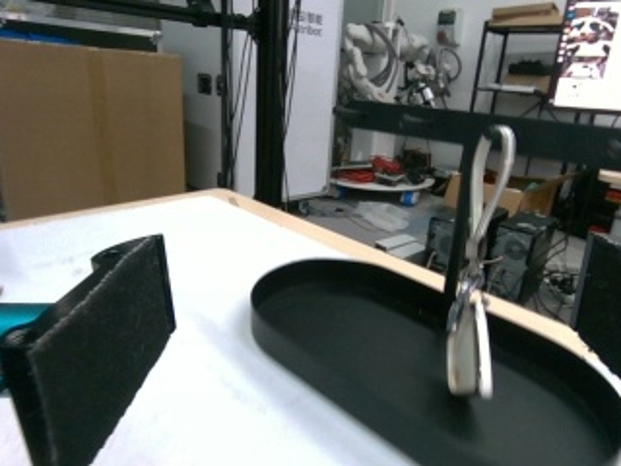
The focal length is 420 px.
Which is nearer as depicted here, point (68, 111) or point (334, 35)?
point (68, 111)

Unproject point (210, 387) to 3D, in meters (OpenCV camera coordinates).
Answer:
(-0.071, 0.109, 0.301)

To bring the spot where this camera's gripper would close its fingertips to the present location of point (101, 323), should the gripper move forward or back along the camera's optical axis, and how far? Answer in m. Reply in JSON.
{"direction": "back", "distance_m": 0.043}

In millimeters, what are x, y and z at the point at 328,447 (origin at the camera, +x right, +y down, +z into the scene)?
(11, 131, 257)

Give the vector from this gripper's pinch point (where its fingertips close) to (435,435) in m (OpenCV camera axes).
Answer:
(0.056, 0.106, 0.118)

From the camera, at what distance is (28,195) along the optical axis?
1804 millimetres

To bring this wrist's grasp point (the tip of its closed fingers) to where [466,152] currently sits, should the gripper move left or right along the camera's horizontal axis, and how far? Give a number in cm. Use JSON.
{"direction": "right", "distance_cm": 10.3}

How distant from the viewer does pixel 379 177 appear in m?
3.073

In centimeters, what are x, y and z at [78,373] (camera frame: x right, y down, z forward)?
(-3.4, 2.1, 6.3)

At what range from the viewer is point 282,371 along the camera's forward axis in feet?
1.050

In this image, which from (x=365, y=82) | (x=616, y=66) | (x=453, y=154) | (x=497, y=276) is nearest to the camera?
(x=616, y=66)

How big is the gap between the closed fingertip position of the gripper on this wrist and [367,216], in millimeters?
2705

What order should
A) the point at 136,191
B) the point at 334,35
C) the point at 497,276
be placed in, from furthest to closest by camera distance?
1. the point at 334,35
2. the point at 136,191
3. the point at 497,276

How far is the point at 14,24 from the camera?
182.6cm

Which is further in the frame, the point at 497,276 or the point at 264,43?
the point at 497,276

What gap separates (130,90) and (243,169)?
620mm

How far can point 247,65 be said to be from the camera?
5.762ft

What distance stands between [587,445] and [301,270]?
0.272 m

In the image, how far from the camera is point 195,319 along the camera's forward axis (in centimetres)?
38.0

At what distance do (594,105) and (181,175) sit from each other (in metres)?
1.804

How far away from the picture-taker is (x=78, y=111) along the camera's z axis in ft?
5.892

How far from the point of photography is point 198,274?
463 millimetres

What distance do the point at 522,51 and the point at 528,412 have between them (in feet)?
10.784

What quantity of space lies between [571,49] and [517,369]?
1485 mm

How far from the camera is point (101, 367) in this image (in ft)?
0.226

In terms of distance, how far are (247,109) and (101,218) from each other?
1.375m
